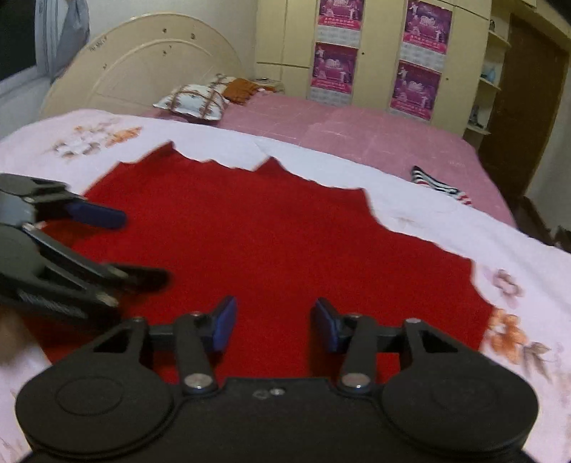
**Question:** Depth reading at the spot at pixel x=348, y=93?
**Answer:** 2.15 meters

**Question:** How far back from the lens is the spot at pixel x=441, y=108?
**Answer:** 1.89 meters

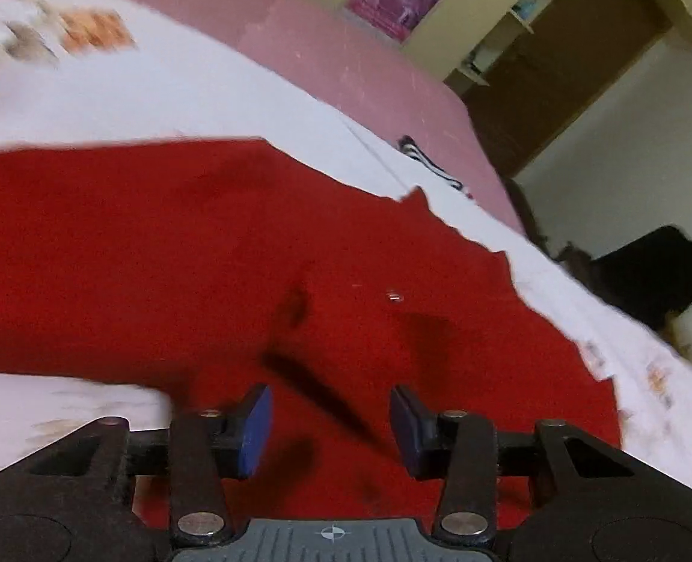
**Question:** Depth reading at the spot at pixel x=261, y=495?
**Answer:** 0.15 meters

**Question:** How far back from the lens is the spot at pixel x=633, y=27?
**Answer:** 2.40 meters

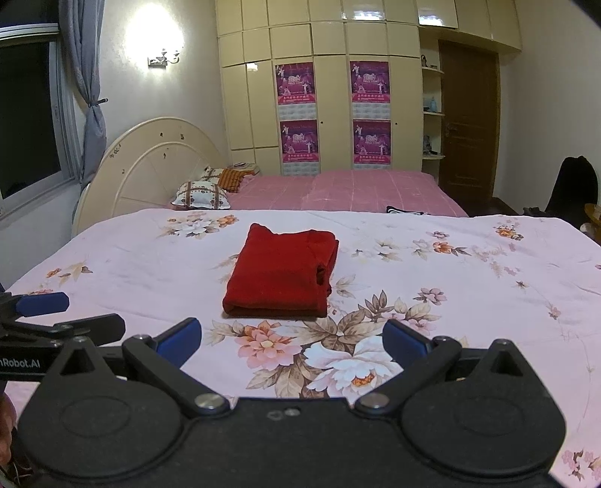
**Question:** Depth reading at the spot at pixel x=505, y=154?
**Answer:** 2.62 meters

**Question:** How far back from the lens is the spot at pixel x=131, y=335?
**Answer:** 0.41 meters

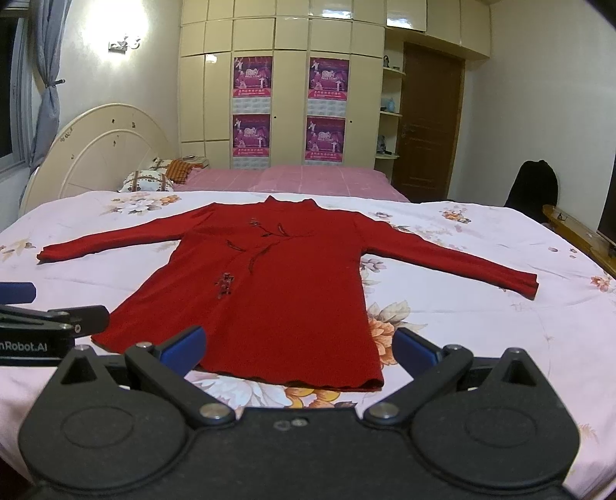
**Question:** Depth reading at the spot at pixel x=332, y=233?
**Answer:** 0.60 meters

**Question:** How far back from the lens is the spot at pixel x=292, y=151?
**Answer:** 2.78 meters

